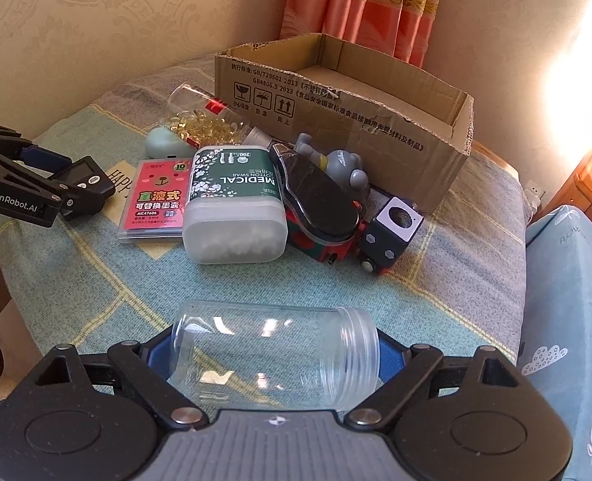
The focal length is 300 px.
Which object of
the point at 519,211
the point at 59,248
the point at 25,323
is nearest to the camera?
the point at 25,323

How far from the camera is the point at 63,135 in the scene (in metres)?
0.26

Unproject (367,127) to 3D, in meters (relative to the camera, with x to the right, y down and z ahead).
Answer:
(0.060, -0.094, 0.235)

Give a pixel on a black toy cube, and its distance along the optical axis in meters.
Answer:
[392,230], 0.178 meters

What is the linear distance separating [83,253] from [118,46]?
0.33 m

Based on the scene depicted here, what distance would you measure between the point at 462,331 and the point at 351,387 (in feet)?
0.44

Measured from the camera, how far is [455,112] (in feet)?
1.26

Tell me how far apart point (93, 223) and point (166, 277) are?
8.6 centimetres

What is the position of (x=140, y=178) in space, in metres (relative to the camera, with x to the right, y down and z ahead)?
(-0.128, -0.053, 0.224)

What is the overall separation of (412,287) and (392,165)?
105 millimetres

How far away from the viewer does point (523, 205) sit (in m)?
0.35

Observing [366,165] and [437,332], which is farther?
[366,165]

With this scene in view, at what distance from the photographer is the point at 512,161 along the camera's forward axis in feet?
2.97

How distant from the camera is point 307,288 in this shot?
0.20 meters

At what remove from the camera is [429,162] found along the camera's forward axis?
0.742 feet

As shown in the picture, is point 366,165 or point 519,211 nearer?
point 366,165

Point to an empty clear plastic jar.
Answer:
(274, 353)

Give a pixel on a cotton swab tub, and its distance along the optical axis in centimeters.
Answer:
[234, 207], 17.5 centimeters

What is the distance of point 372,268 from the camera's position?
0.20 m

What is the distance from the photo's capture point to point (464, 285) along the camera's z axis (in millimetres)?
226
